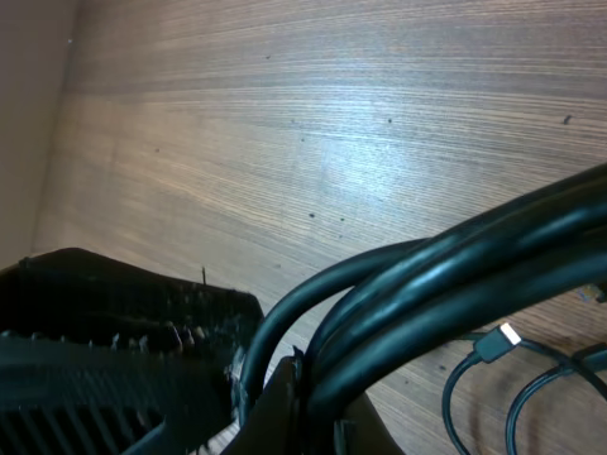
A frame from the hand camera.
point column 581, row 113 depth estimate (m) = 0.25
line length point column 419, row 130 to point column 598, row 373 (m) = 0.20
distance from point column 259, row 124 to point column 387, row 363 (m) = 0.40
estimated depth of point column 259, row 124 (m) = 0.43
measured distance point column 258, row 180 to point column 151, row 52 (m) = 0.31
depth to point column 387, row 363 (m) = 0.06
range delta point column 258, row 180 minus point column 419, row 130 (m) = 0.11
point column 151, row 52 range from camera (m) = 0.59
